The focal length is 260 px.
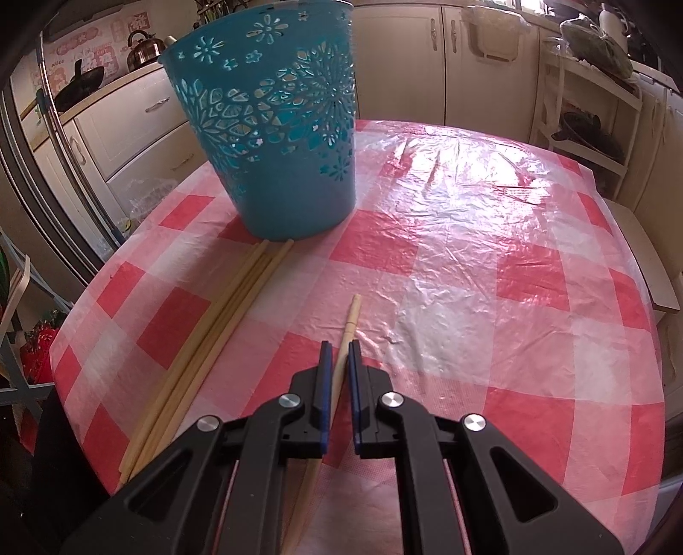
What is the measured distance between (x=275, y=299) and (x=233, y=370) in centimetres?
5.1

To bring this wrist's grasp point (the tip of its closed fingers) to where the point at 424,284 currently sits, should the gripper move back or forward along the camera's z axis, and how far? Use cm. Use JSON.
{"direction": "forward", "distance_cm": 2.1}

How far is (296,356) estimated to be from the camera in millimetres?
133

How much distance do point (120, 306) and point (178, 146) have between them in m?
1.17

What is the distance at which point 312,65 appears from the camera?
97 millimetres

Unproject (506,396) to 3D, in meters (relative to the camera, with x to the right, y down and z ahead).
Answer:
(0.079, 0.053, 0.100)

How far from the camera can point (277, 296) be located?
16.0cm

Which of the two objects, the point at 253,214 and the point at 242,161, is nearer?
the point at 242,161

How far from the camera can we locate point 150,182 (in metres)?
0.78

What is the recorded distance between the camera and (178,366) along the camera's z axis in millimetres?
132

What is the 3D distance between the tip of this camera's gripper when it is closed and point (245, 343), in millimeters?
58

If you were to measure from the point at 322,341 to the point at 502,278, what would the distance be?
0.12 m

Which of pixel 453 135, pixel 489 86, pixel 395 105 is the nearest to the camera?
pixel 453 135

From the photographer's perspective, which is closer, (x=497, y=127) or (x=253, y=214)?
(x=253, y=214)

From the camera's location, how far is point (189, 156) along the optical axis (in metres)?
1.02

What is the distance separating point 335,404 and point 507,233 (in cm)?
16.7

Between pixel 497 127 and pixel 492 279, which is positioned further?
pixel 497 127

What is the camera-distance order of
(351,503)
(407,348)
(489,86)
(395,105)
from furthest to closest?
(395,105) → (489,86) → (407,348) → (351,503)

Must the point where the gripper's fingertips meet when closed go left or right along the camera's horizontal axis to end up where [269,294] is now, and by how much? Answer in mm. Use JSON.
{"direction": "left", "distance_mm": 47}

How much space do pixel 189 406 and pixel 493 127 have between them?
1193 millimetres

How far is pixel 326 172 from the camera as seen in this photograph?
0.16 metres

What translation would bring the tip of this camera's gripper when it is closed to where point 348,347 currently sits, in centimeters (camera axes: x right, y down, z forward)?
(0.2, -0.5, 0.3)

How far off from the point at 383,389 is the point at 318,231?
13.1 centimetres

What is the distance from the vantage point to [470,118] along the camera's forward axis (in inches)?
31.46

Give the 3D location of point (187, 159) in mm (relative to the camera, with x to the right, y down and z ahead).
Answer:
(-754, -621, 1012)

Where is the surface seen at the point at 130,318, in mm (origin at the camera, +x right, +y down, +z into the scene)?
(-175, 27, 163)

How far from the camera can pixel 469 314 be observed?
13.3 centimetres
